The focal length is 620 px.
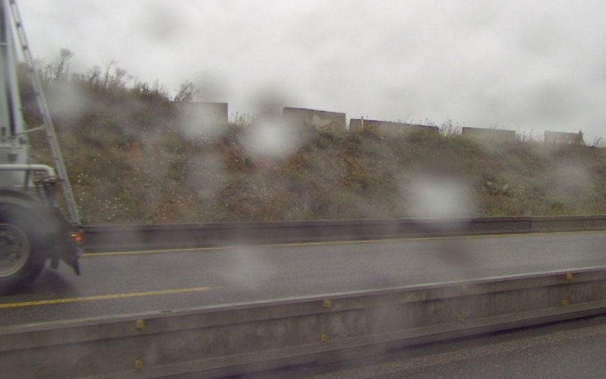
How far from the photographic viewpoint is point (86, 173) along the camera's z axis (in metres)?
8.11

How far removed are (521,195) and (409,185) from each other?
5.52m

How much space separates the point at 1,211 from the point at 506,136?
25821mm

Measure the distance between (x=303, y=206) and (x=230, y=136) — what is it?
3.74 metres

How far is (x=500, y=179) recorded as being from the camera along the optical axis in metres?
25.9

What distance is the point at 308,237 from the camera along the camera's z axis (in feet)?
44.2

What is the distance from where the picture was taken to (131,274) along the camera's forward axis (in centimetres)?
818

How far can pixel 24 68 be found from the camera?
7.31 meters

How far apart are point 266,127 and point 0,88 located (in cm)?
1481

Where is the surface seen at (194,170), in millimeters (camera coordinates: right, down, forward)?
(-3284, -561, 18770)

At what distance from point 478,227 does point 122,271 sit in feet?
34.8

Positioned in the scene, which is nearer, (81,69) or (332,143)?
(81,69)

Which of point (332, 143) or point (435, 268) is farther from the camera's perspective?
point (332, 143)

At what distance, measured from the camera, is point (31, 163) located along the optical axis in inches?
295

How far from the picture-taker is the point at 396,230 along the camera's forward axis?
14.8 m

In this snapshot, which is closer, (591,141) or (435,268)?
(435,268)

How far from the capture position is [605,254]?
4.65 metres

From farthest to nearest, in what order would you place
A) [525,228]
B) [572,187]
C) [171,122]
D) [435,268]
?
[572,187] → [171,122] → [525,228] → [435,268]

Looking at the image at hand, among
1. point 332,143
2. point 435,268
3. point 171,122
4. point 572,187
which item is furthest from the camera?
point 572,187

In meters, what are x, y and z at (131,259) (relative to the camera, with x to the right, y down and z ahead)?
(-2.24, 0.87, 8.11)

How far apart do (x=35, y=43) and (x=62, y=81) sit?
60 centimetres

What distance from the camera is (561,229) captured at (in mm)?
17256

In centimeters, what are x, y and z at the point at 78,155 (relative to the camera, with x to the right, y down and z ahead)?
(-292, -42, 806)
